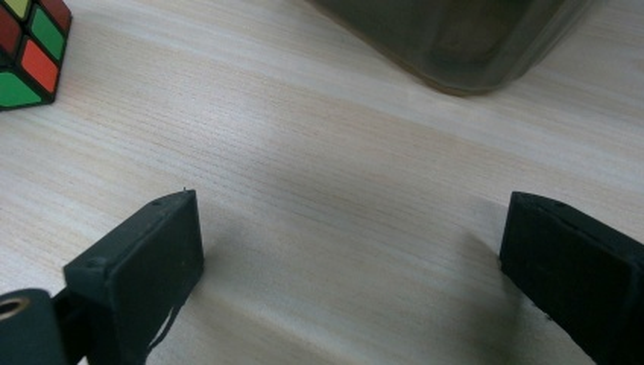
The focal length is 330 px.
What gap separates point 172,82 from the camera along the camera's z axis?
5.23 inches

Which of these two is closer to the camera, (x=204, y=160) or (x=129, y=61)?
(x=204, y=160)

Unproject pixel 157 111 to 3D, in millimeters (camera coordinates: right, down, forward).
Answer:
(-63, -27, 126)

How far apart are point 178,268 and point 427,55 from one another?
113 mm

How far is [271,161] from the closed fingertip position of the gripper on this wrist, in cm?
3.0

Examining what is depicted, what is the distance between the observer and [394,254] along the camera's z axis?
0.100 metres

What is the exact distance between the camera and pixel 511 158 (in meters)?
0.116

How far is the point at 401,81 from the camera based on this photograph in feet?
0.436

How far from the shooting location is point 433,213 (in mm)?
106

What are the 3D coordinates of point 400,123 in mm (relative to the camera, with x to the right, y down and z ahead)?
(29, -22, 123)

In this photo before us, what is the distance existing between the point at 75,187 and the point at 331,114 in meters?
0.093

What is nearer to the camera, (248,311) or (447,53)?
(248,311)

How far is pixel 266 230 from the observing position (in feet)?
0.342

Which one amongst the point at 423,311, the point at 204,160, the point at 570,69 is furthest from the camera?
the point at 570,69

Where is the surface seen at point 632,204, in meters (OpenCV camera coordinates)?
(0.102, 0.007, 0.108)

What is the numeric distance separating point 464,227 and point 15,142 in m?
0.160

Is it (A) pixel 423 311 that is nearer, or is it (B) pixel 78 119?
(A) pixel 423 311

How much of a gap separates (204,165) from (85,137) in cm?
4.7

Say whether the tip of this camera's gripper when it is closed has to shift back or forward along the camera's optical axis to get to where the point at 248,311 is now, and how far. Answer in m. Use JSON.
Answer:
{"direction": "back", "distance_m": 0.019}

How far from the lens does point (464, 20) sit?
107mm

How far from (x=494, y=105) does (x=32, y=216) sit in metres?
0.167

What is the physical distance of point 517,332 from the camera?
9.0cm

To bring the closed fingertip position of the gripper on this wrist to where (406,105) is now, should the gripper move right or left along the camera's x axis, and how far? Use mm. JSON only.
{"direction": "right", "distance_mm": 24}

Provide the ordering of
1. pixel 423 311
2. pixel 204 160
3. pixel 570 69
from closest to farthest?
pixel 423 311
pixel 204 160
pixel 570 69

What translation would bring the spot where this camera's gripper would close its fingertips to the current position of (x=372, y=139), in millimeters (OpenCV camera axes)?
(10, -22, 8)

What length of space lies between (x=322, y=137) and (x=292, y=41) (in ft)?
0.172

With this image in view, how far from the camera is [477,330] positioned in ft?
0.297
